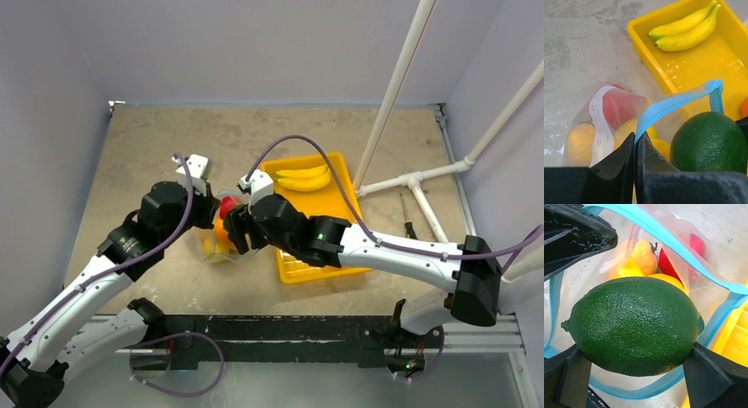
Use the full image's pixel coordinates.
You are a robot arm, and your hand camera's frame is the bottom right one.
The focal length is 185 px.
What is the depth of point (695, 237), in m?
0.280
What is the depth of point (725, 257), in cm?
32.6
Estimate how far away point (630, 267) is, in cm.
23.4
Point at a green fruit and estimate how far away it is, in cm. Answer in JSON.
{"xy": [632, 325], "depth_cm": 9.4}
